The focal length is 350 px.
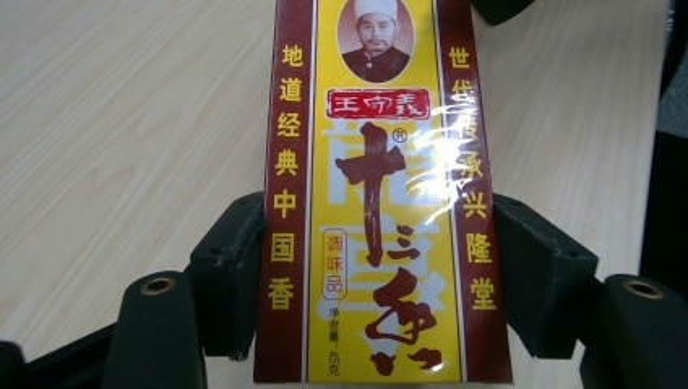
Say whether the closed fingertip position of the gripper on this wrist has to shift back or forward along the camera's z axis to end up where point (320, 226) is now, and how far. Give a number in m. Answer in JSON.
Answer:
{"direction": "back", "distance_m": 0.035}

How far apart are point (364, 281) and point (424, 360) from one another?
20 millimetres

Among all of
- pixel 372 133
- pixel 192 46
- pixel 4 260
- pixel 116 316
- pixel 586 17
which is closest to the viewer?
pixel 372 133

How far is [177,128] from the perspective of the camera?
0.203m

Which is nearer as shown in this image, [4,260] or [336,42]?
[336,42]

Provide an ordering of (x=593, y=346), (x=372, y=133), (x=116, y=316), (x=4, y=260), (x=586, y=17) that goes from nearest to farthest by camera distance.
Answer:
(x=593, y=346) < (x=372, y=133) < (x=116, y=316) < (x=4, y=260) < (x=586, y=17)

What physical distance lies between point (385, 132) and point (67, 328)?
0.167 meters

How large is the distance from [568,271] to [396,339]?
0.035 meters

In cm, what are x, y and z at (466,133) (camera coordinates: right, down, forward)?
(2.9, -1.5, 8.5)

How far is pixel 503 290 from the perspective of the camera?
0.078 m

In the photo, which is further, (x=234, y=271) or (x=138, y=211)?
(x=138, y=211)

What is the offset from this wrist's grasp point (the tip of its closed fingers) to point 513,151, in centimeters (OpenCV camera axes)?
(7.0, -2.8, 5.2)

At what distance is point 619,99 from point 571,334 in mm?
156

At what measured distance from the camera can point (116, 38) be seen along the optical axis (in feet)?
0.840

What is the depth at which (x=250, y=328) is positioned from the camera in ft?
0.235

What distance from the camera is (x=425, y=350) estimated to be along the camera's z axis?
7.2 cm

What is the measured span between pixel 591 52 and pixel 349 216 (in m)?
0.189

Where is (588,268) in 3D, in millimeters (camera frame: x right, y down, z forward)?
(44, 13, 63)

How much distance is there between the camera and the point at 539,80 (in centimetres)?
18.4

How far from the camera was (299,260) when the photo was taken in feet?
0.250

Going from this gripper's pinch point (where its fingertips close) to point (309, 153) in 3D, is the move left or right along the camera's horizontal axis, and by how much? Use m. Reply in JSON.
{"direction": "left", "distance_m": 0.018}

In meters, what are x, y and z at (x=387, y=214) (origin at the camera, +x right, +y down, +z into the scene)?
(0.010, 0.004, 0.079)

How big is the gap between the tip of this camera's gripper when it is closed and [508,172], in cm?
8.3

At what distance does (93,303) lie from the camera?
0.158 meters

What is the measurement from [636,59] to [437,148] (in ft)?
0.569

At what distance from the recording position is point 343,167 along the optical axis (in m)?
0.082

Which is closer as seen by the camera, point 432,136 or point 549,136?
point 432,136
